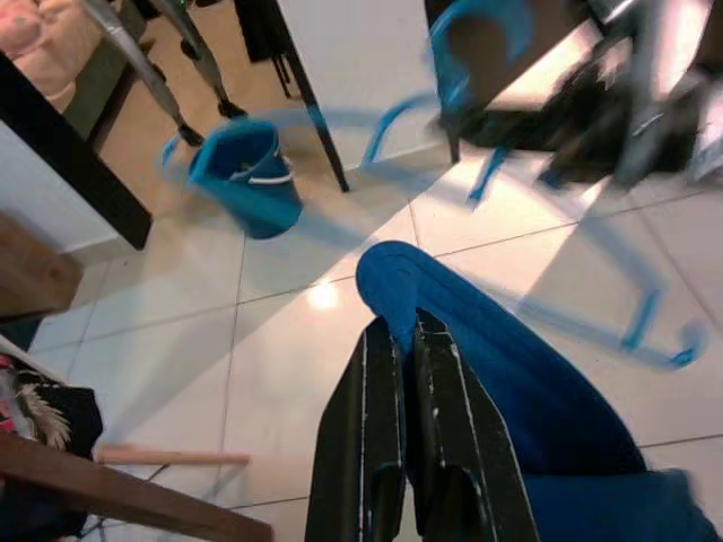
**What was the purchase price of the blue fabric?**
The photo cannot show this.

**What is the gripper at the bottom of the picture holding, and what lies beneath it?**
The gripper is holding a piece of blue fabric above the tiled floor.

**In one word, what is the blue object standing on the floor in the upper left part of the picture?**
Bucket

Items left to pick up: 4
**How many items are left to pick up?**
4 items

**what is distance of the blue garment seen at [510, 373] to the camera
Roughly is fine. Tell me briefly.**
13cm, roughly.

